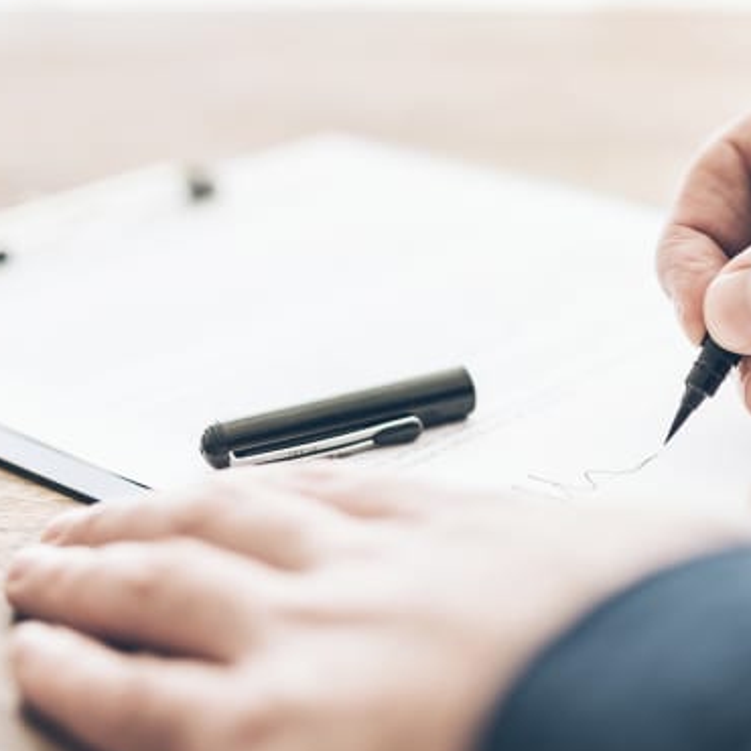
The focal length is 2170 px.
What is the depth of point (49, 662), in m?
0.354
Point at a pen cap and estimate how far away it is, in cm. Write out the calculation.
Position in the image: (342, 415)
Edges: (199, 445), (473, 386)
Span in the image = sqrt((473 - 199)^2 + (445 - 386)^2) = 280 px
True span ≈ 5.6 cm
Depth = focal length * true span / span in the image = 2170 * 5.6 / 280 = 43.4 cm
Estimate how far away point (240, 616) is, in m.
0.344
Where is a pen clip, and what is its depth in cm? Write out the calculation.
Position in the image: (337, 443)
Edges: (228, 463), (425, 425)
Span in the image = sqrt((425 - 228)^2 + (463 - 425)^2) = 201 px
True span ≈ 4.0 cm
Depth = focal length * true span / span in the image = 2170 * 4.0 / 201 = 43.2 cm
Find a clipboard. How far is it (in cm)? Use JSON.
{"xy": [323, 317], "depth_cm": 49.5}
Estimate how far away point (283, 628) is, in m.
0.339
